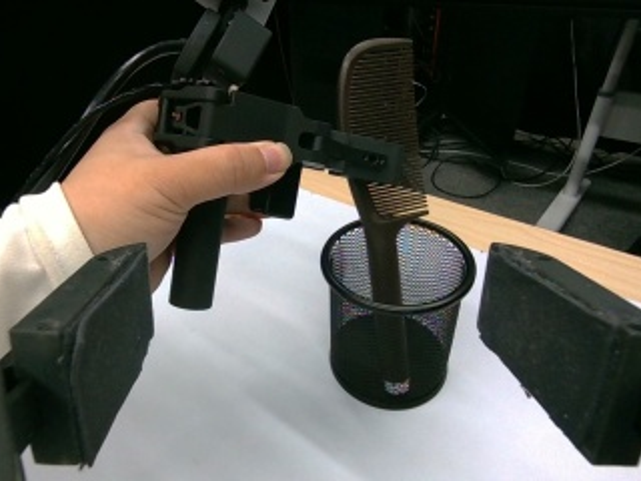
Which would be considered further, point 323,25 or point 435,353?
point 323,25

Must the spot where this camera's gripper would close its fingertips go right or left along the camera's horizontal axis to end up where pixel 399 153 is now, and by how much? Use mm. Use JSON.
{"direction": "right", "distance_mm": 45}

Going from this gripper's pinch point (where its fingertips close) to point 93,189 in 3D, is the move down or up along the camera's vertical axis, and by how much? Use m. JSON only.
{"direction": "up", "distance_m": 0.027}

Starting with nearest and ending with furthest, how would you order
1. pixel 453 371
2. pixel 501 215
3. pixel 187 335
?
pixel 453 371, pixel 187 335, pixel 501 215

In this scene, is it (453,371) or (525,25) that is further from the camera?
(525,25)

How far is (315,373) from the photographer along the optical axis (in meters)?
0.32

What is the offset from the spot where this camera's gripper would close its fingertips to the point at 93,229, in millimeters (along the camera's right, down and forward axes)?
(-90, -11, 55)

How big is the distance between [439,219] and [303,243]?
164 millimetres

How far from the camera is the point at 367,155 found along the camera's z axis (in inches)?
9.23

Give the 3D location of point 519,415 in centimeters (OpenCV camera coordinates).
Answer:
(12.6, 11.2, 29.0)

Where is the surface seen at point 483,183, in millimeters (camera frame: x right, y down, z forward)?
(641, -226, 1791)

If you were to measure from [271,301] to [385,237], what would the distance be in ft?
0.49

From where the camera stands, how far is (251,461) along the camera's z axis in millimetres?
266

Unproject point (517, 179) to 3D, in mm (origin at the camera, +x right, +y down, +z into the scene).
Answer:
(774, -241, 1795)

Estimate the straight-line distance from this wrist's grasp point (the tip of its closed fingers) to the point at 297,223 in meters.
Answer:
0.36

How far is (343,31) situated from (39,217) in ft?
4.94

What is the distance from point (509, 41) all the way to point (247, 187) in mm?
1604

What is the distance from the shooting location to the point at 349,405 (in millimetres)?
296

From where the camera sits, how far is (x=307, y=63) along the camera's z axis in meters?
1.56

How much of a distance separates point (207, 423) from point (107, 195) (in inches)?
7.26

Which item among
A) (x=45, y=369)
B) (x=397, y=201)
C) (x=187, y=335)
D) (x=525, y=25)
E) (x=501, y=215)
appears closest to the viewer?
(x=45, y=369)

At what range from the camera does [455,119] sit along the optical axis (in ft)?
6.57

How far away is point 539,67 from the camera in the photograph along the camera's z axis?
70.79 inches

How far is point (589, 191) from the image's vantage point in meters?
1.72

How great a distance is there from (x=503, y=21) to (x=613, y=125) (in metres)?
0.49

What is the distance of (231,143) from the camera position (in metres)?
0.19

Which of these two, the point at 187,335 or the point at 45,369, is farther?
the point at 187,335
